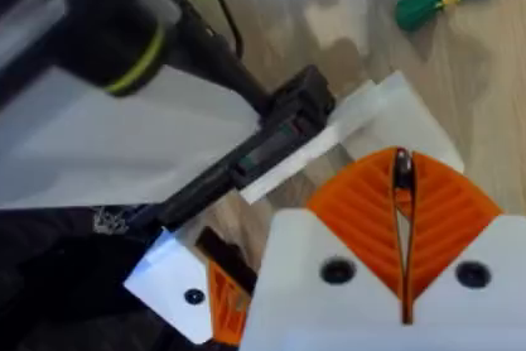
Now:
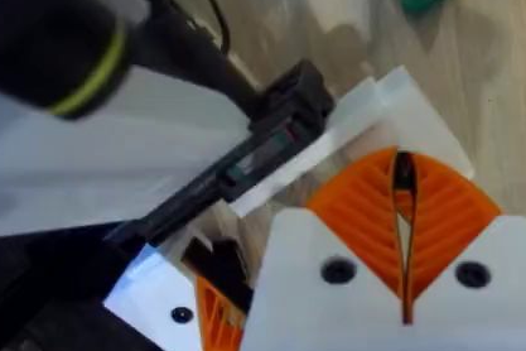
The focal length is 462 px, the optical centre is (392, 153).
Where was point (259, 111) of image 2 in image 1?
[268, 108]
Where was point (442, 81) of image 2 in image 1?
[434, 91]
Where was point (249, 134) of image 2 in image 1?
[258, 128]
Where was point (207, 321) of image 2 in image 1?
[217, 303]
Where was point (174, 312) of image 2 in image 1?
[188, 294]
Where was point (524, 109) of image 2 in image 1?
[511, 116]
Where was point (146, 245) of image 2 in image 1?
[165, 230]
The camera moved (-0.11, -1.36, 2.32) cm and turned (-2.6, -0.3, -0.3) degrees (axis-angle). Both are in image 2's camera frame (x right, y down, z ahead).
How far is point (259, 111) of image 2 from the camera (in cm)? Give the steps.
In image 1: (268, 108)
Lens distortion: small
Without the rotation = (268, 108) rotated by (2.6, 0.3, 0.3) degrees = (270, 86)
Parallax in y = 86 - 111 = -25 px
Pixels from centre = 86 - 153 = -67 px
Depth = (focal length · move down - pixels from centre · move ahead) / parallax = (462 · (-1.36) - (-67) · 2.32) / (-25) = (-628.32 - (-155.44)) / (-25) = -472.88 / (-25) = 18.9 cm
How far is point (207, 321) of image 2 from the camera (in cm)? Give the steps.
In image 1: (217, 303)
Lens distortion: small
Without the rotation = (217, 303) rotated by (2.6, 0.3, 0.3) degrees = (221, 279)
Parallax in y = 279 - 321 = -42 px
Pixels from centre = 279 - 153 = 126 px
Depth = (focal length · move down - pixels from centre · move ahead) / parallax = (462 · (-1.36) - 126 · 2.32) / (-42) = (-628.32 - 292.32) / (-42) = -920.64 / (-42) = 21.9 cm
